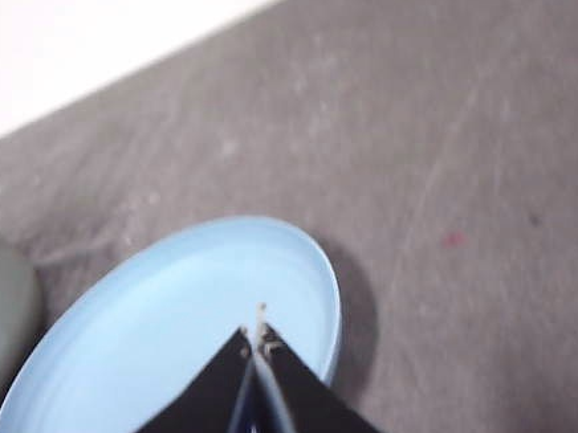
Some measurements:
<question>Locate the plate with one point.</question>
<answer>(167, 335)</answer>
